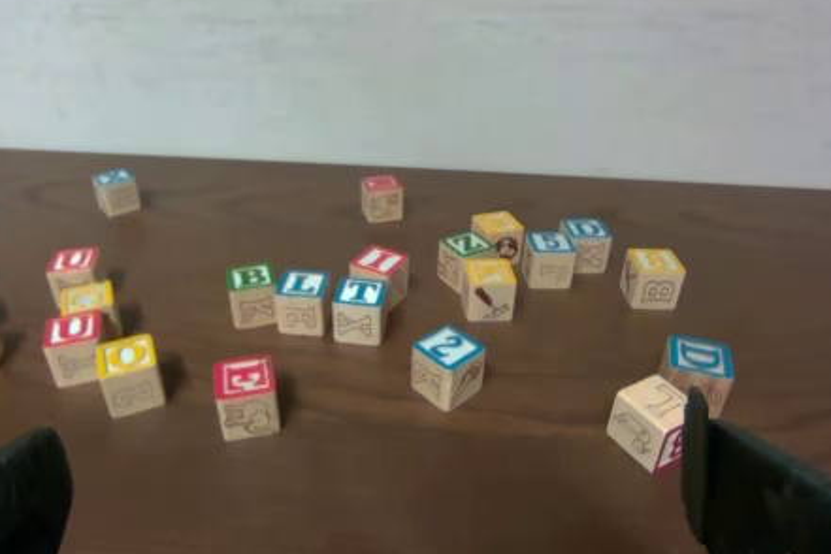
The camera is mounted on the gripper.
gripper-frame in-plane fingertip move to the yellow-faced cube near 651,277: Right: 18.3 cm and down: 10.5 cm
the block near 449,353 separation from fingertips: 23.7 cm
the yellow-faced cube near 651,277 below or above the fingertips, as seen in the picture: Above
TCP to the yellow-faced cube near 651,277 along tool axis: 29.2 cm
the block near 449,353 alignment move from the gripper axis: Right: 4.0 cm and down: 10.9 cm
